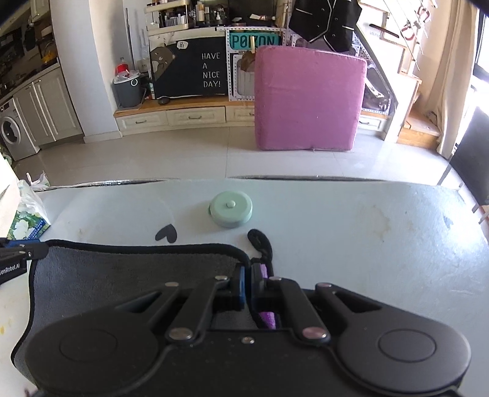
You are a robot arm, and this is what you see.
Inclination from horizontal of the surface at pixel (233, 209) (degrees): 11
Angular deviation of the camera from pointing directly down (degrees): 43
